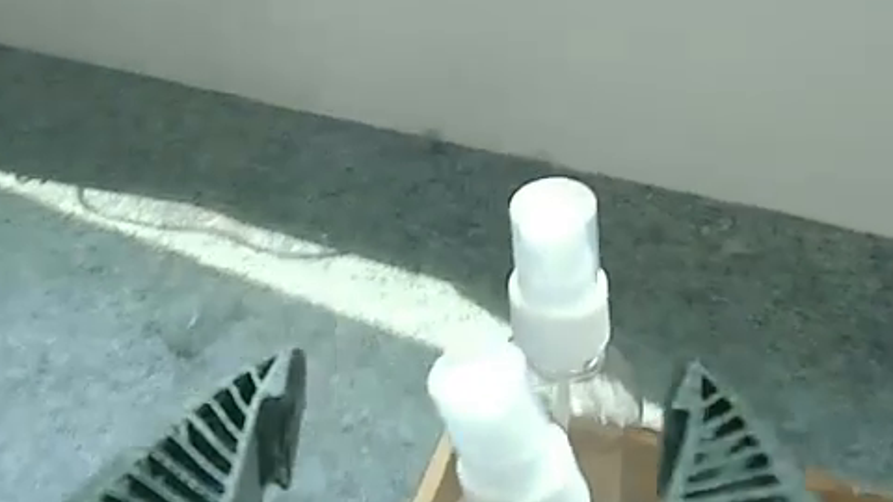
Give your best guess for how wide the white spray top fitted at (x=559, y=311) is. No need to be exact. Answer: The real width of the white spray top fitted at (x=559, y=311) is roughly 2 centimetres.
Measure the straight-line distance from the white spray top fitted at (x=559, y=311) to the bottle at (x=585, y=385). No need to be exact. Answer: The bottle at (x=585, y=385) lies at a distance from the white spray top fitted at (x=559, y=311) of about 3 centimetres.
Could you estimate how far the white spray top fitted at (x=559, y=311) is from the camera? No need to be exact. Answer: The white spray top fitted at (x=559, y=311) is at a depth of 18 centimetres.
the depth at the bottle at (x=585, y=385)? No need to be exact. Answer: From where the picture was taken, the bottle at (x=585, y=385) is about 20 centimetres away.
